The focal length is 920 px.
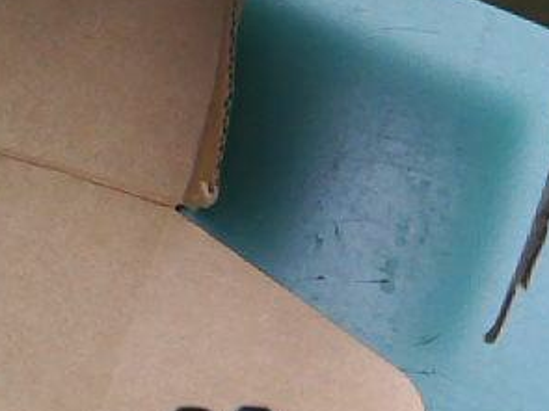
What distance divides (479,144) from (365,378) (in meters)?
0.086

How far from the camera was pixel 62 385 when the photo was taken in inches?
10.98

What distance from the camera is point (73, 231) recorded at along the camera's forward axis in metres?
0.290

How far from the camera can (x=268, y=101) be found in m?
0.314

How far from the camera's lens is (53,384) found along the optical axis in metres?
0.279

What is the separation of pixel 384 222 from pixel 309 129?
1.58 inches

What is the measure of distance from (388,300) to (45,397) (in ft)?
0.367

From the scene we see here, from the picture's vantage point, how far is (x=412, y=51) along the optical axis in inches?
12.40

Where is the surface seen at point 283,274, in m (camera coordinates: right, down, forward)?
(0.003, 0.022, 0.299)

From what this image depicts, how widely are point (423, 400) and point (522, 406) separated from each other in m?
0.029

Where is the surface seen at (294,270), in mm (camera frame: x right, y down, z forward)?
(7, 21, 299)

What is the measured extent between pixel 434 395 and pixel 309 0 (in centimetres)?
13.9

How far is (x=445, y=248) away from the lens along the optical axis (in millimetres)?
299

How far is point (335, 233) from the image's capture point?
30.2 centimetres

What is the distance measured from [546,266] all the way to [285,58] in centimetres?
10.9

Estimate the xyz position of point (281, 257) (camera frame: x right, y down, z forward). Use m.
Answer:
(0.002, 0.017, 0.301)

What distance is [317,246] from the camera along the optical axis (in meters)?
0.301

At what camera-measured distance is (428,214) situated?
0.302 meters
